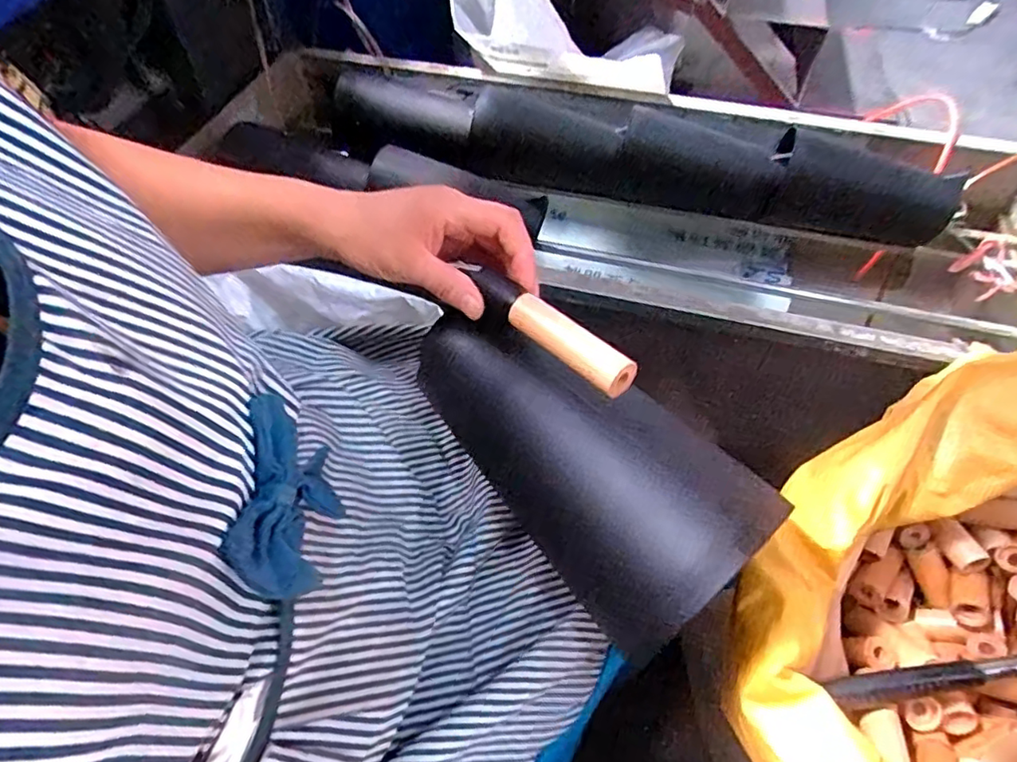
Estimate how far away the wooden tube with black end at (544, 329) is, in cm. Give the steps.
Opposite edges: (451, 263), (631, 385)
Physical size ≈ 12.6 cm
Size in pixels = sqrt((631 - 451)^2 + (385 - 263)^2) = 217 px
Focal length ≈ 590 px
Depth = focal length * physical size / size in pixels = 590 * 12.6 / 217 = 34.3 cm
